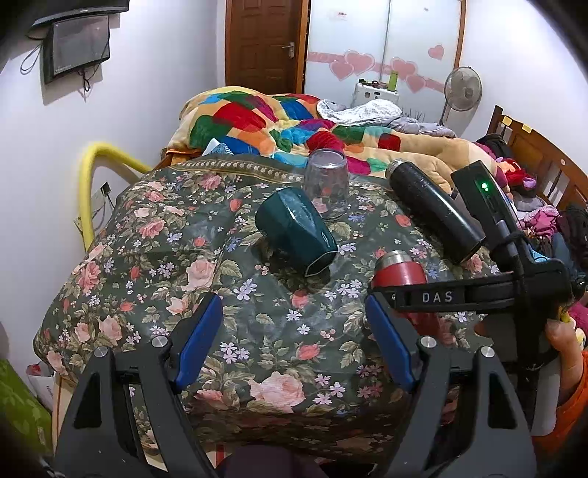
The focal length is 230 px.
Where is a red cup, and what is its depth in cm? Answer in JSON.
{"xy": [399, 270], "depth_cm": 19.9}
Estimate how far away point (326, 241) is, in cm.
23.2
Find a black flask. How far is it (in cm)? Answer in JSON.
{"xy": [434, 211], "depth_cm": 28.7}
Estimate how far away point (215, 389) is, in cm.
16.8
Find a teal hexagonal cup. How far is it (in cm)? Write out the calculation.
Location: (296, 230)
Endpoints: (270, 194), (322, 271)
Apparent span = √((322 − 270)² + (271 − 194)²) = 93 px
Real span ≈ 10.3 cm
Distance = focal length × real span ÷ apparent span = 230 × 10.3 ÷ 93 = 25.5 cm
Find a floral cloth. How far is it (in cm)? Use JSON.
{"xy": [165, 257], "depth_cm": 29.9}
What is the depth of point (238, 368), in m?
0.18
